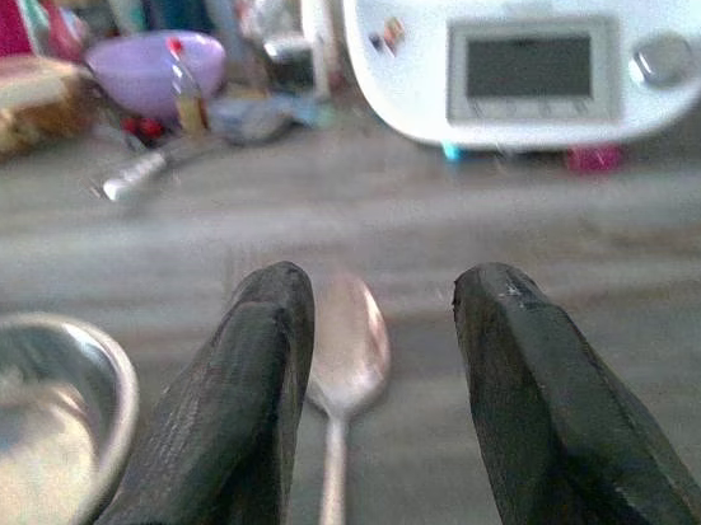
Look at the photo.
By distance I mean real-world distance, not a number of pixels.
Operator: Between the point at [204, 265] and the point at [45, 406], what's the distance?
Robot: Approximately 12.2cm.
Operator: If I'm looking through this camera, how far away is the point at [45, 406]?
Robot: About 19.0cm from the camera.
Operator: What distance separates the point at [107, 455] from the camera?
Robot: Depth: 15.8cm.
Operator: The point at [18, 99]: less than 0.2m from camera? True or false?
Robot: False.
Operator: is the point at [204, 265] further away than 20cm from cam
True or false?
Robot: True.
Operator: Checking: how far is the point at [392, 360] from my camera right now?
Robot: It's 22.2cm away.
